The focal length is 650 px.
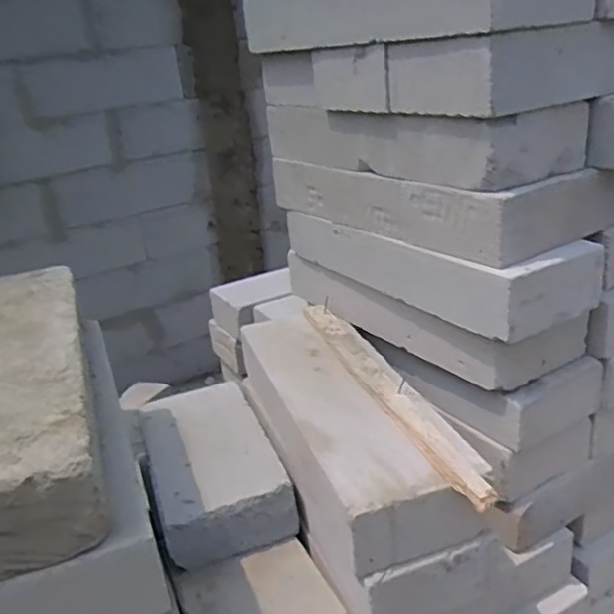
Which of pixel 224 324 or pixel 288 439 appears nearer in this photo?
pixel 288 439

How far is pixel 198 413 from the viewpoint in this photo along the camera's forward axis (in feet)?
4.041

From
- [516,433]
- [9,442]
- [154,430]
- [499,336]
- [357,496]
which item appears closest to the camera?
[9,442]

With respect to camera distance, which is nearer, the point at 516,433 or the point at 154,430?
the point at 516,433

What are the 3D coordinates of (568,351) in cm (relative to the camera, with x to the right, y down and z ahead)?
(40.6, 6.9, 100.7)

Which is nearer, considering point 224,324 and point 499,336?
point 499,336

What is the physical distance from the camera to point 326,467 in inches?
33.81

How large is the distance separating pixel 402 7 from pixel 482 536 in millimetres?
718

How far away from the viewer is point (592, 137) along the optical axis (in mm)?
932

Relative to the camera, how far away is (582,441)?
108.8 cm

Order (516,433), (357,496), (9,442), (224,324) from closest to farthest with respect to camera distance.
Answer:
1. (9,442)
2. (357,496)
3. (516,433)
4. (224,324)

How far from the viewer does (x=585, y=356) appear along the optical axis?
1.031m

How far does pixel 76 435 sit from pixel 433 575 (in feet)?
1.614

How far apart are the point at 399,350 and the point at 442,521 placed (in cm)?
39.6

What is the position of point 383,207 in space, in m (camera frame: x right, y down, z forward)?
(0.127, -0.164, 1.070)

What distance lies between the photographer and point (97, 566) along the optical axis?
24.56 inches

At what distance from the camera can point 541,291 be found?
2.954 ft

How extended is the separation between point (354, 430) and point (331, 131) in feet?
1.731

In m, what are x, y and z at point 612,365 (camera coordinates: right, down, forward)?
(0.501, 0.095, 1.064)

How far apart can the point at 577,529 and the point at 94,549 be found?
883mm

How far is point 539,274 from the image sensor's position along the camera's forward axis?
2.884 feet

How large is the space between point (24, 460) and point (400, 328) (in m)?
0.692

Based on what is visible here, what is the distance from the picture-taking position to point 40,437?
24.60 inches
